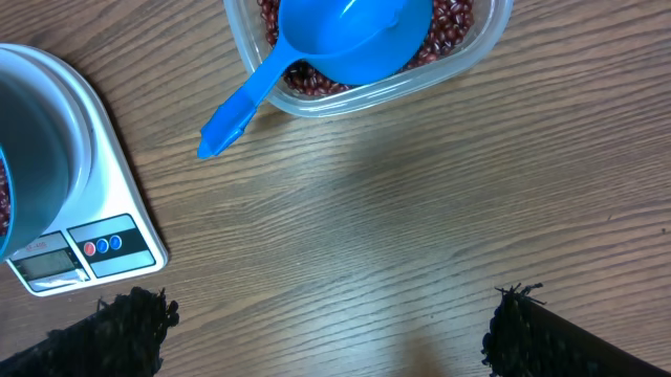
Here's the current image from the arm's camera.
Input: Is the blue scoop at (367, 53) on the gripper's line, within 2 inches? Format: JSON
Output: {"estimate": false}
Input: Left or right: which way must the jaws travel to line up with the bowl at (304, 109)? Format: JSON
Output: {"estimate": "left"}
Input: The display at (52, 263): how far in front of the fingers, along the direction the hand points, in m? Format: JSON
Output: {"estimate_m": 0.188}
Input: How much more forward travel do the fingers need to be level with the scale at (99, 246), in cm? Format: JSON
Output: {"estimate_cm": 18.6}
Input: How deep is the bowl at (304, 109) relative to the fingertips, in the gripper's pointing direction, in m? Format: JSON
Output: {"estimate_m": 0.139}
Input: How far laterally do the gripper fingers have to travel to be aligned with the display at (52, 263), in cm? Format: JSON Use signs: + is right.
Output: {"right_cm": -26.8}
